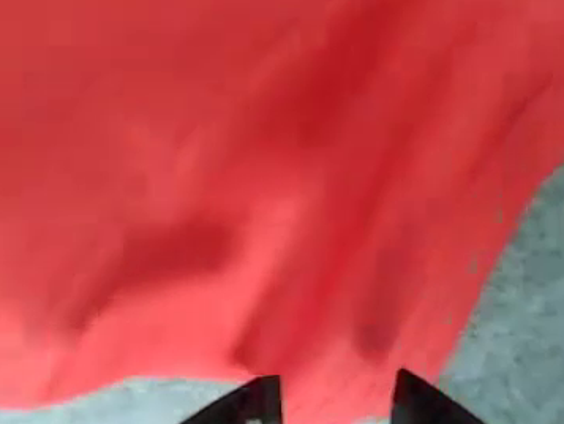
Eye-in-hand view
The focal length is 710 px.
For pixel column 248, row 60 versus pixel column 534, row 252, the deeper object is pixel column 534, row 252.
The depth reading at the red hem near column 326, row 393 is 15.5 cm.
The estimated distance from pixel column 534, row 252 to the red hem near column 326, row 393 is 5.6 cm.
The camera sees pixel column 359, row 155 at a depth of 13.3 cm.
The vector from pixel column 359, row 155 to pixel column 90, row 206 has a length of 4.9 cm.
